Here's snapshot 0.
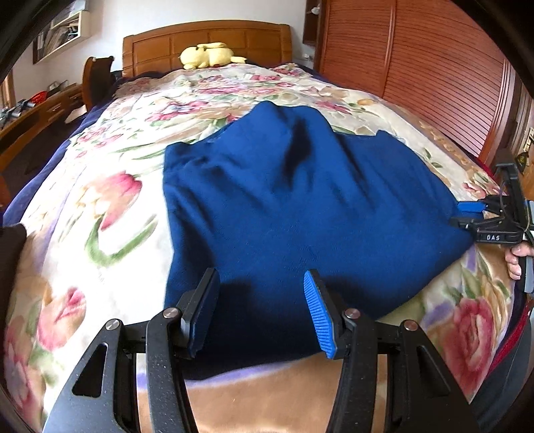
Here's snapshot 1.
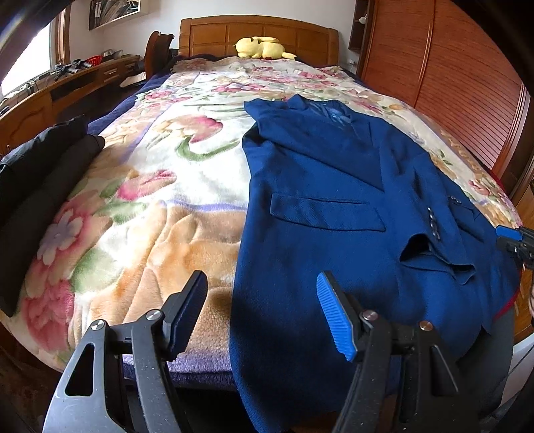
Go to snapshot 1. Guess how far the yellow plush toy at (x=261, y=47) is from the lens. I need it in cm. 111.3 centimeters
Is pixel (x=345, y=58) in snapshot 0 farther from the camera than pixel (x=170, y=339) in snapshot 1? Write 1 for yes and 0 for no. 1
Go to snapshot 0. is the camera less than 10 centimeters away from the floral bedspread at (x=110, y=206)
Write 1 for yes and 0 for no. 0
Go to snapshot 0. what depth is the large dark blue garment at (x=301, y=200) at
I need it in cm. 21.5 centimeters
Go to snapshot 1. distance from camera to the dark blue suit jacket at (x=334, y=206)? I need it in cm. 20.9 centimeters
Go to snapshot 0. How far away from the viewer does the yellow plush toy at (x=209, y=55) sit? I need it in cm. 101.9 centimeters
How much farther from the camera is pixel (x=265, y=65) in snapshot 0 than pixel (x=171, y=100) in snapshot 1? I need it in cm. 80.8 centimeters
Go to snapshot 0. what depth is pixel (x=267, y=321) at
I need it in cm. 12.3 centimeters
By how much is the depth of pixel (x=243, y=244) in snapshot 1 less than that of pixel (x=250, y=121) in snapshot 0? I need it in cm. 14.4 centimeters
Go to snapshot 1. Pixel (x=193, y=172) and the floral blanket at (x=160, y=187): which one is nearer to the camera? The floral blanket at (x=160, y=187)
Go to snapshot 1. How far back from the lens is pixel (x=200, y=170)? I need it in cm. 26.5 centimeters
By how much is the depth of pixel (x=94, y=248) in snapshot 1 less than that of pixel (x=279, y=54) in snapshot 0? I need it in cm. 117.0 centimeters
